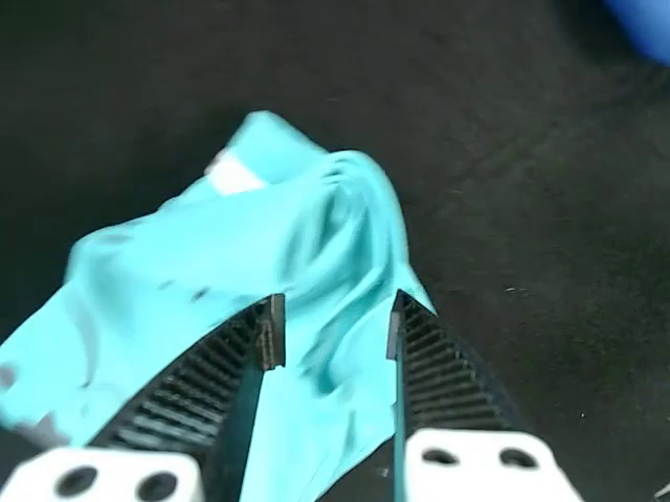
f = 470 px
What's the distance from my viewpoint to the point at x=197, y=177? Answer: about 18.8 centimetres
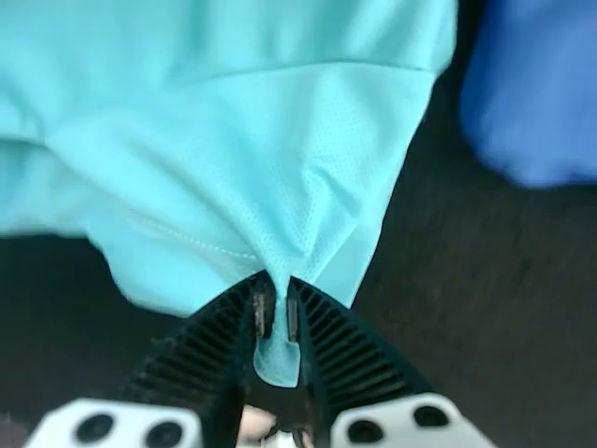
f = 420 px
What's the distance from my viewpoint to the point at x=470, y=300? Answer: about 22.7 centimetres
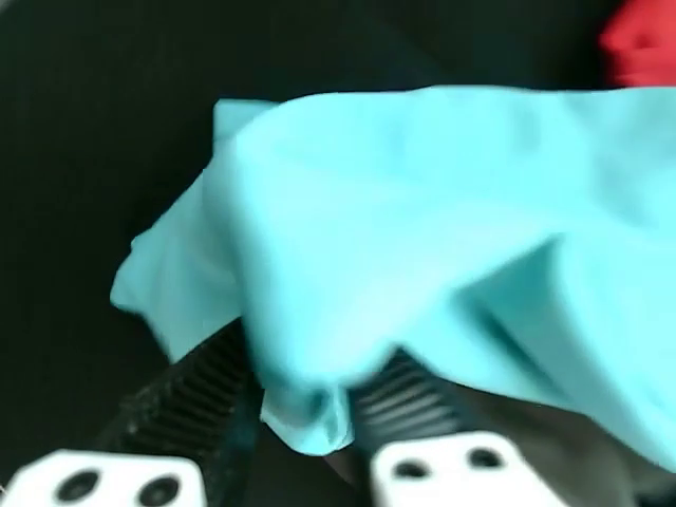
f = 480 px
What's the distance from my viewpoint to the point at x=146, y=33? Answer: about 23.0 centimetres
